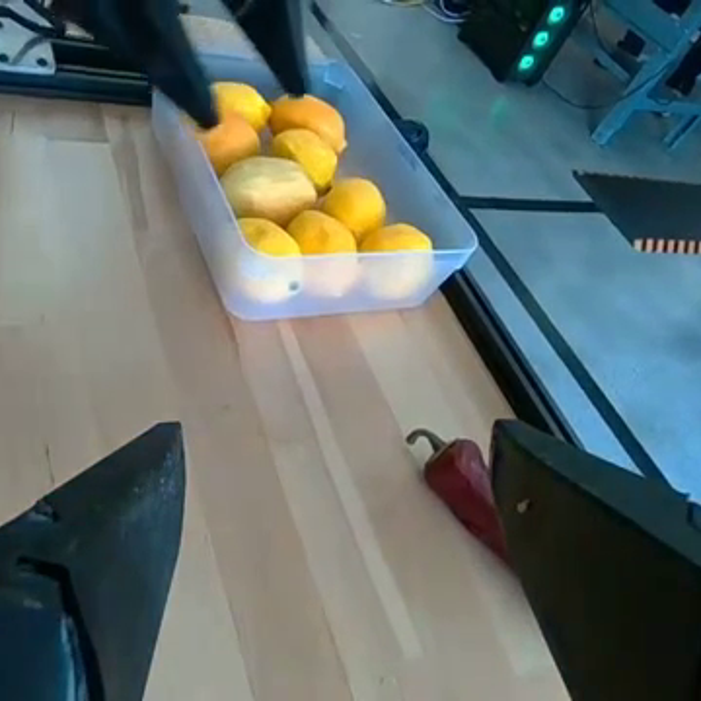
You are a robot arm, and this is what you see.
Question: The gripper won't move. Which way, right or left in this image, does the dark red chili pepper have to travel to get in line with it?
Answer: left

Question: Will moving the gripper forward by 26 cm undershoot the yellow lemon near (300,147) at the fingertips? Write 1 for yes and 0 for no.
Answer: 1

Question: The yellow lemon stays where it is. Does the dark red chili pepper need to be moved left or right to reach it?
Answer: left

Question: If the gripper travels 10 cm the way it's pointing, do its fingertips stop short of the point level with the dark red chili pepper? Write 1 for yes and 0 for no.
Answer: 1

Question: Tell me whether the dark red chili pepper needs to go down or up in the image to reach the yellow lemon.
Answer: up

